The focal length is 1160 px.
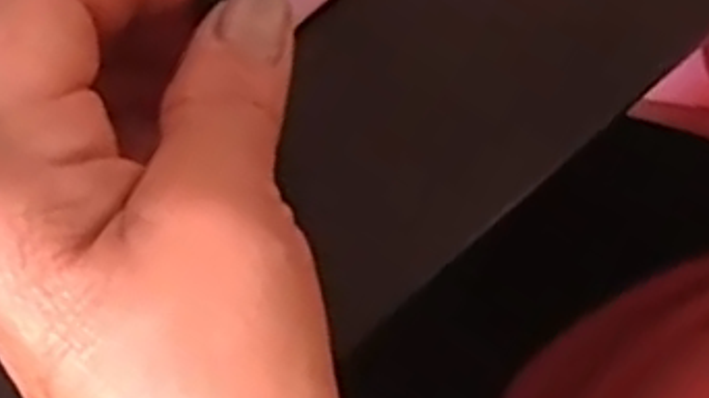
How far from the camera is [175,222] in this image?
189 millimetres

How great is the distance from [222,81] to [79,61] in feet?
0.092

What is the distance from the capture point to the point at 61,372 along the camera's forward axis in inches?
7.53

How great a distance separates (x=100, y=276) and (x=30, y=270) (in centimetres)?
1.2

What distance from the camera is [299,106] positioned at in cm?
29.4

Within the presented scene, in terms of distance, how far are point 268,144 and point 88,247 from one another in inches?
1.65

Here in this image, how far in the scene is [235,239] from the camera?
0.192m

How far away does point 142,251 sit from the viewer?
0.188m

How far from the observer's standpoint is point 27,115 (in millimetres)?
196

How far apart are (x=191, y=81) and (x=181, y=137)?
0.063 ft

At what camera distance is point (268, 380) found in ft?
0.641

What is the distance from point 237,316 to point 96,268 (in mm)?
25

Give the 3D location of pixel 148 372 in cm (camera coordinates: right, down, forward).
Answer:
(-3.4, 2.8, 18.8)

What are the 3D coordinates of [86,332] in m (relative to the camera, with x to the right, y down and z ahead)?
(-0.044, 0.022, 0.188)

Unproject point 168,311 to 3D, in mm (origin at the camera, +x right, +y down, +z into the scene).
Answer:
(-30, 19, 189)

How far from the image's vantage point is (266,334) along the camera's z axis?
195 mm

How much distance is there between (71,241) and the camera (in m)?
0.188
